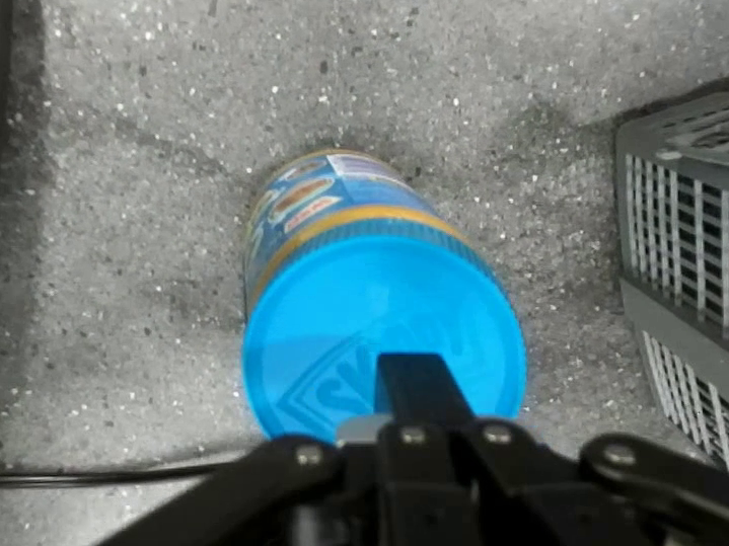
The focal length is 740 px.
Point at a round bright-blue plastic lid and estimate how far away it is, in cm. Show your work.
Position in the image: (374, 321)
Opposite edges: (243, 352), (514, 315)
Size in pixels = √((514 − 243)² + (352 − 315)²) = 274 px
Physical size ≈ 6.8 cm
Depth = focal length × physical size ÷ size in pixels = 740 × 6.8 ÷ 274 = 18.4 cm
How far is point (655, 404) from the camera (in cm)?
35.1
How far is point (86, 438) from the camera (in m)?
0.341
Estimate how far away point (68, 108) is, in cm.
28.4
